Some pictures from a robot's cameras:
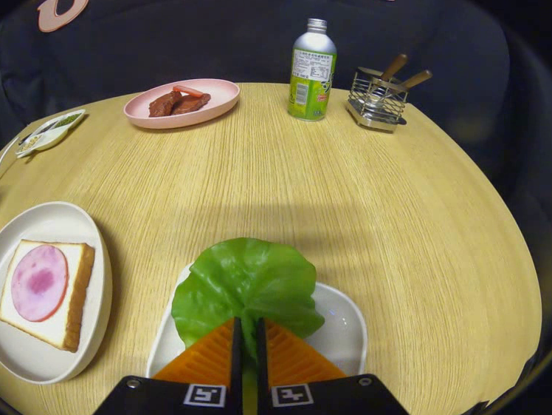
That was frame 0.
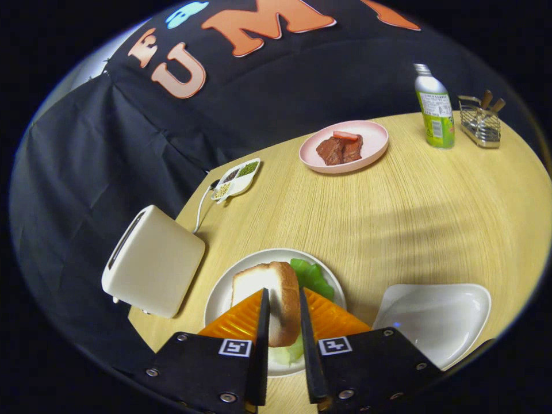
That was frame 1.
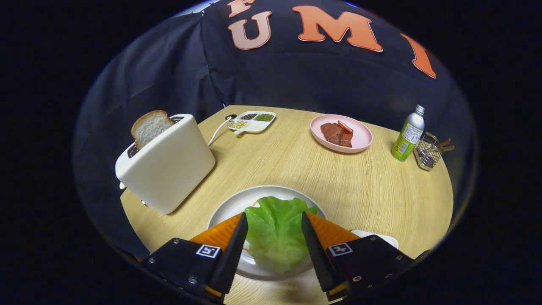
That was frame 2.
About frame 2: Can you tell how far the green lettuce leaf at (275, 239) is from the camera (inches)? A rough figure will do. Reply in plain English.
Roughly 5 inches from the viewpoint.
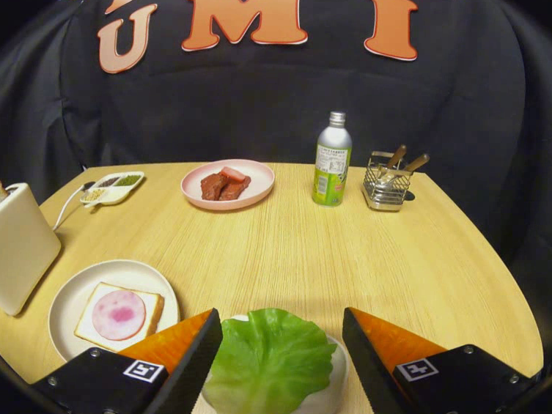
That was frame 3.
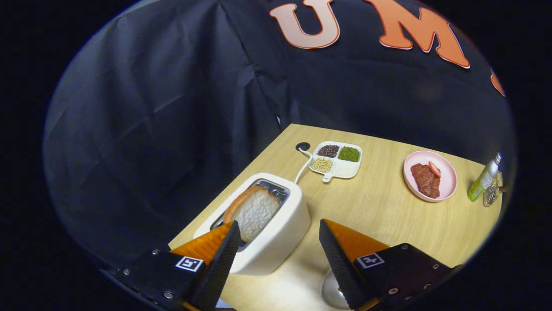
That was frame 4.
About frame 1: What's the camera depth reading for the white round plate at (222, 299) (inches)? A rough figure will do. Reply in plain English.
It's about 10 inches away.
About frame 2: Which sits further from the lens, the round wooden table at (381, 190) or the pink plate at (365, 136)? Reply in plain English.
The pink plate is further.
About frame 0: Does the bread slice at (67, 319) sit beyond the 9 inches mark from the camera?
No.
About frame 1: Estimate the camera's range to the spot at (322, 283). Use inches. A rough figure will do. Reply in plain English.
7 inches, roughly.
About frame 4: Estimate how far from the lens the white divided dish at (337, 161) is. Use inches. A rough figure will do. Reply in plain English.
I'd estimate 20 inches.
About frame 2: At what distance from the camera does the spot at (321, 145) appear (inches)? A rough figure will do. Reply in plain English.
The depth is 15 inches.
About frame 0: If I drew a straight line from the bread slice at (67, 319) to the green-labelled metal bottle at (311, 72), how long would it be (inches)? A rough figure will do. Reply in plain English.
I'd say 16 inches.
